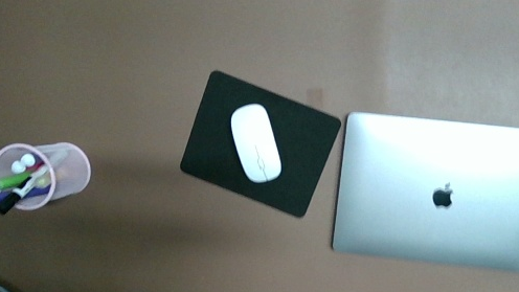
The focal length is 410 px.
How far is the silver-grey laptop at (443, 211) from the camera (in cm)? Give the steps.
Actual span ≈ 20.8 cm
Opposite edges: (439, 261), (453, 122)
Apparent span = √((453 - 439)² + (261 - 122)²) = 140 px
Depth = focal length · actual span / apparent span = 410 · 20.8 / 140 = 60.9 cm
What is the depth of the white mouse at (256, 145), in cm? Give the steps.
Actual span ≈ 11.2 cm
Opposite edges: (245, 106), (266, 181)
Apparent span = √((266 - 245)² + (181 - 106)²) = 78 px
Depth = focal length · actual span / apparent span = 410 · 11.2 / 78 = 58.9 cm
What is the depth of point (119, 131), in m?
0.62
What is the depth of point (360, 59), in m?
0.57
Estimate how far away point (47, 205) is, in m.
0.66
